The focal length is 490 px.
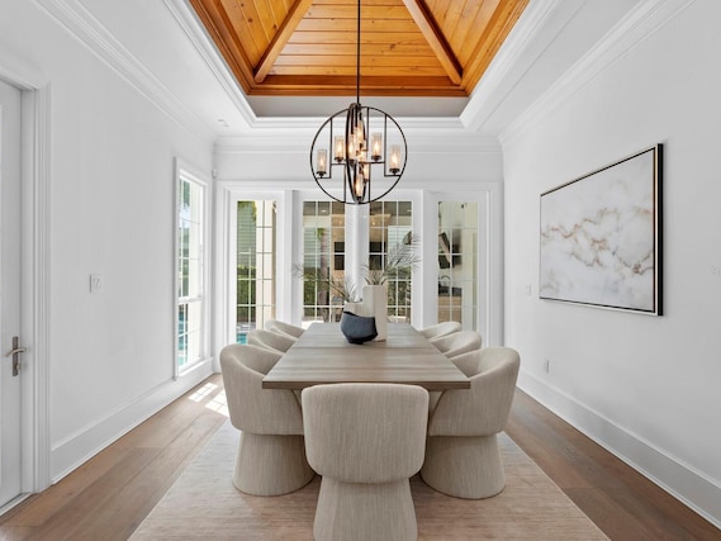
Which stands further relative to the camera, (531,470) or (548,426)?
(548,426)

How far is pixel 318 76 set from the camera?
5108mm

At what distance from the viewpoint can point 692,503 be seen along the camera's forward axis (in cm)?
250

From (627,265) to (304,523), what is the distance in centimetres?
244

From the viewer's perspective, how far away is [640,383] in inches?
118

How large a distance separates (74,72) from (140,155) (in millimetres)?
935

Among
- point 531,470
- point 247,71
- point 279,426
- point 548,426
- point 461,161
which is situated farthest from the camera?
point 461,161

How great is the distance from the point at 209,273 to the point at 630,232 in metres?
4.17

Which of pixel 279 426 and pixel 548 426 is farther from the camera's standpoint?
pixel 548 426

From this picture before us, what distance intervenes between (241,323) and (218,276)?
0.62 metres

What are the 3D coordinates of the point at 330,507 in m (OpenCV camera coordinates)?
(-0.13, 1.01, 2.09)

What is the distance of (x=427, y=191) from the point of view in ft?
18.5

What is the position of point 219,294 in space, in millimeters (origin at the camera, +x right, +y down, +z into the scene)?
(-1608, 275, 5583)

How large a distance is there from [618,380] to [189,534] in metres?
2.70

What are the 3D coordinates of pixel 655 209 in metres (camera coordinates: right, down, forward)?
(1.69, -0.35, 2.83)

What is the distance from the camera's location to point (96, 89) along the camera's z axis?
316 centimetres

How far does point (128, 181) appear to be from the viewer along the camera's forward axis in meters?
3.62

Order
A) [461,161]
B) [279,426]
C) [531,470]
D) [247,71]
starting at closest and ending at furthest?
[279,426], [531,470], [247,71], [461,161]

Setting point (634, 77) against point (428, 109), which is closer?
point (634, 77)

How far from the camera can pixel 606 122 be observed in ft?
11.2

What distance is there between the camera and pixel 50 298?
2.64 metres

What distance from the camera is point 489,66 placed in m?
4.08

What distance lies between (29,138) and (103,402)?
1.70 metres
